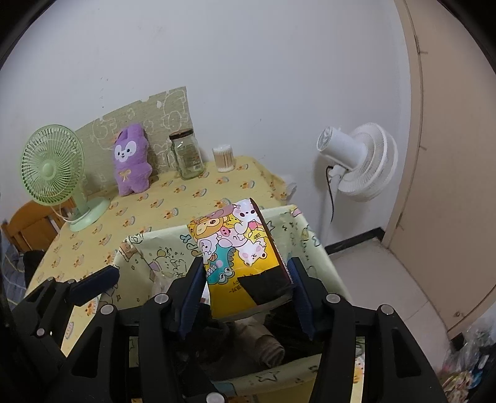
I'm curious, which is larger in real life, the cartoon packet or the plush toy?
The plush toy
What depth direction, closer to the camera or farther from it, takes the cartoon packet to the plush toy?
Farther
Moving the white floor fan toward the fabric storage basket near <167, 251>: is that a move to the left or to the right in this view?
Left
would the fabric storage basket near <167, 251> travel farther from the camera or closer to it on its way to the white floor fan?
Farther
In the displayed image, does the plush toy lie down or up relative to the cartoon packet?
Up
From the camera's view, to reach the plush toy, which way must the cartoon packet travel horizontally?
Left
Picture-wise, is the white floor fan up or down from the cartoon packet?
Up
